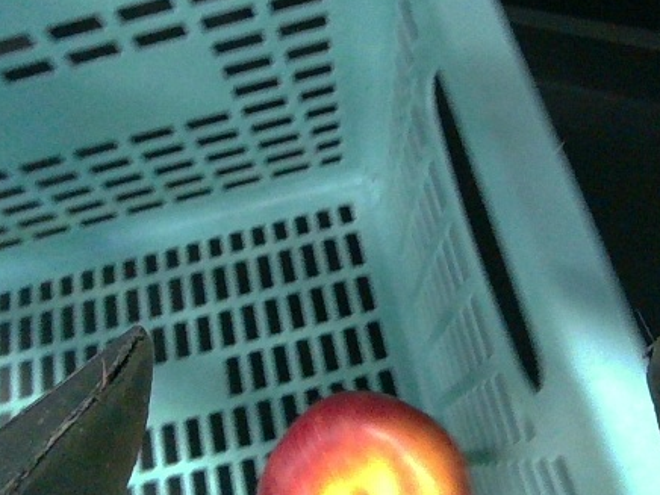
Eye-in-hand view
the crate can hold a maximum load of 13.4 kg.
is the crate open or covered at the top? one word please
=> open
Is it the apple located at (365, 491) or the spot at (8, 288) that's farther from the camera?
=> The spot at (8, 288)
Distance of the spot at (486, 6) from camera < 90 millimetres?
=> No
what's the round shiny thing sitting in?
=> it's sitting in a pale teal plastic crate with slotted sides and bottom.
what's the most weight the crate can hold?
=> the crate can hold up to 13.4 kg.
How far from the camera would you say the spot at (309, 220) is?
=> Roughly 372 millimetres
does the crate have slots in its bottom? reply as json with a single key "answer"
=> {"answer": "yes"}
